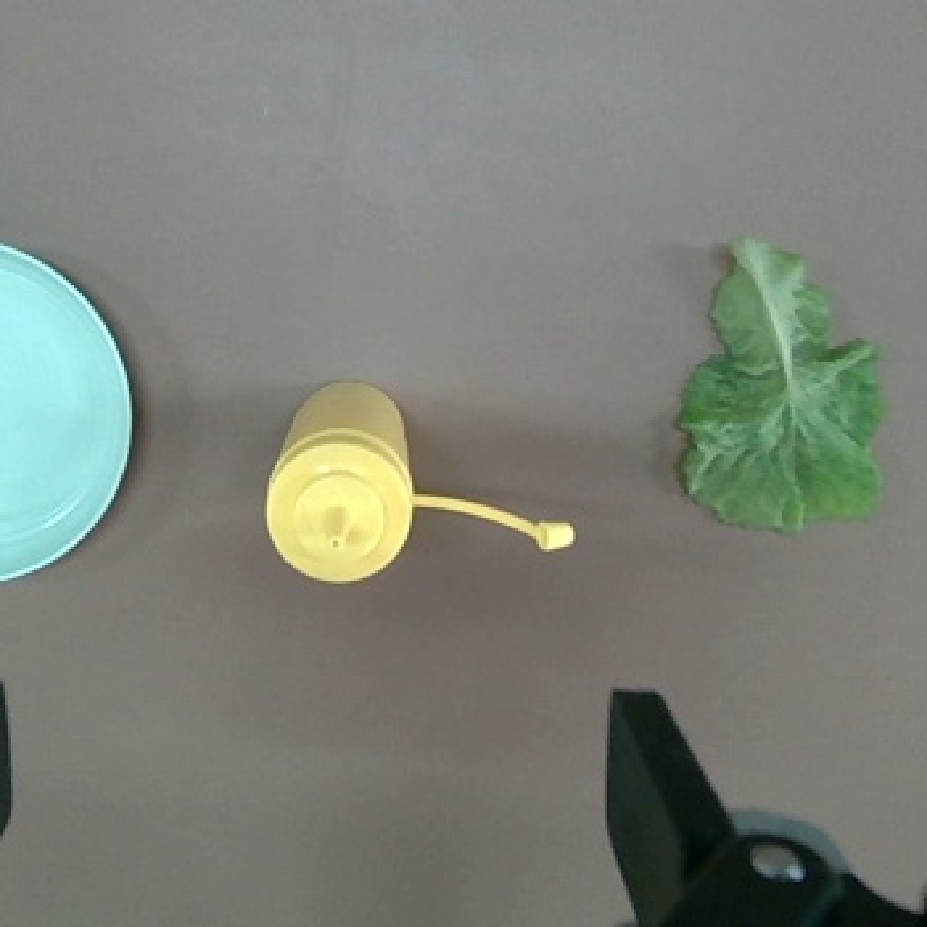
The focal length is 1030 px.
The green lettuce leaf would vanish from the frame earliest under a pan in which direction, right or left?
left
Assuming x increases rightward, does the green lettuce leaf have a smaller x-coordinate than the image's centre pixel?
no
